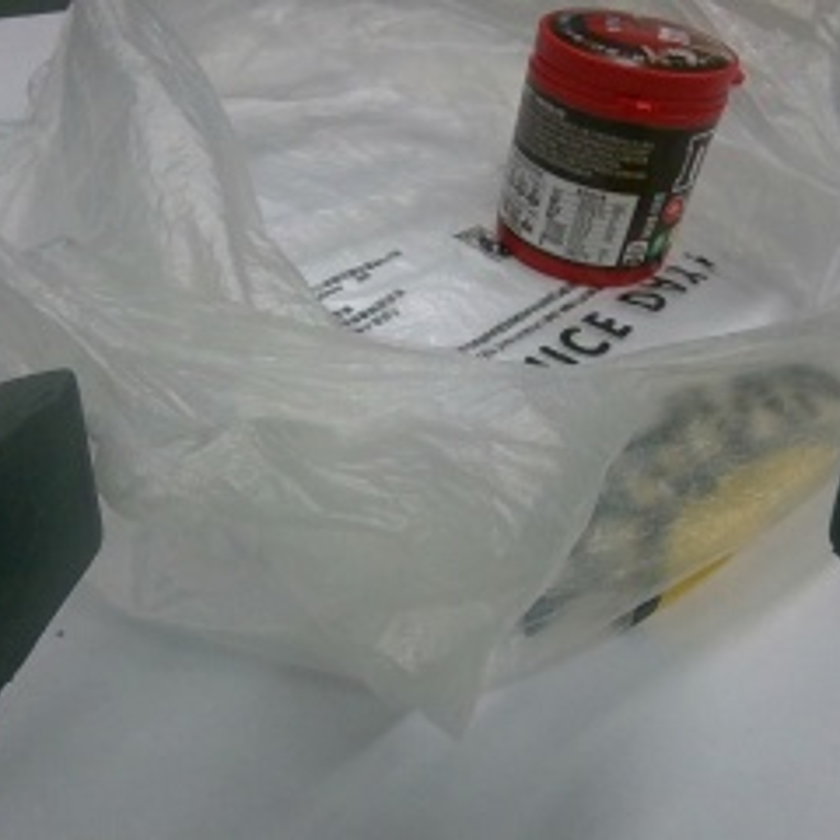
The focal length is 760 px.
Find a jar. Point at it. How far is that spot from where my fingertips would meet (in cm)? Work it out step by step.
Where the fingertips would meet: at (484, 434), depth ≈ 11.2 cm
Jar: at (617, 148), depth ≈ 23.3 cm
Forward = object depth - fingertip depth = 23.3 - 11.2 = 12.1 cm
Right of the fingertips ≈ 5.2 cm
Down from the fingertips ≈ -8.6 cm
Distance = sqrt(forward^2 + right^2 + down^2) = sqrt(12.1^2 + 5.2^2 + (-8.6)^2) = 15.7 cm
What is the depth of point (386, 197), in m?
0.292
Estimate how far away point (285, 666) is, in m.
0.153
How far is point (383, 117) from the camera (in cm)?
33.8
